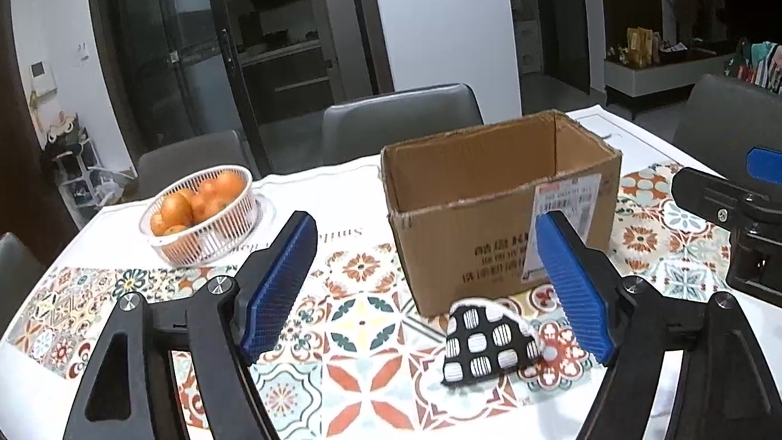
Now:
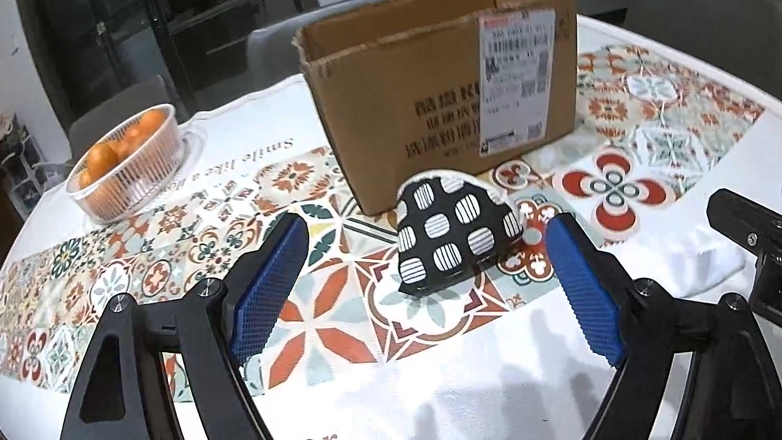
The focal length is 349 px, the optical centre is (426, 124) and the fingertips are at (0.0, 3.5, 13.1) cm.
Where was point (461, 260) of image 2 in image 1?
[490, 370]
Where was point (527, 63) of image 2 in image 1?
[571, 215]
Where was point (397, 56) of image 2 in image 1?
[465, 215]
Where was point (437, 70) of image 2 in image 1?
[496, 225]
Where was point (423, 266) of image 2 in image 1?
[462, 369]
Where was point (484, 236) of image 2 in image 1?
[510, 355]
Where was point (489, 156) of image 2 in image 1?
[529, 282]
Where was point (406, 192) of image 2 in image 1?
[457, 311]
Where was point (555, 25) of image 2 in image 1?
[600, 185]
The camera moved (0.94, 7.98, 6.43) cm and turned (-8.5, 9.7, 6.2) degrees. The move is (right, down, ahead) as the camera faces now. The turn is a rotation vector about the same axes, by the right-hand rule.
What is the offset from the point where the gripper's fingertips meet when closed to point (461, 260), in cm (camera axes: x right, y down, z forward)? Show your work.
Same point in image 1: (490, 370)
Lens distortion: too large to triangulate
Depth by eye ≈ 21.1 cm
Right of the camera ≈ 2.2 cm
Down from the camera ≈ 8.8 cm
From the fingertips = (right, down, depth) - fingertips = (2.2, 8.8, 21.1) - (0.0, 3.5, 13.1) = (2.2, 5.3, 8.0) cm
Between the fingers? no
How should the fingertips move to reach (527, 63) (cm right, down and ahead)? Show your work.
Same point in image 1: (571, 215)
Lens distortion: too large to triangulate
Depth by eye ≈ 27.9 cm
Right of the camera ≈ 8.4 cm
Down from the camera ≈ -5.1 cm
From the fingertips = (right, down, depth) - fingertips = (8.4, -5.1, 27.9) - (0.0, 3.5, 13.1) = (8.4, -8.6, 14.8) cm
Between the fingers? no
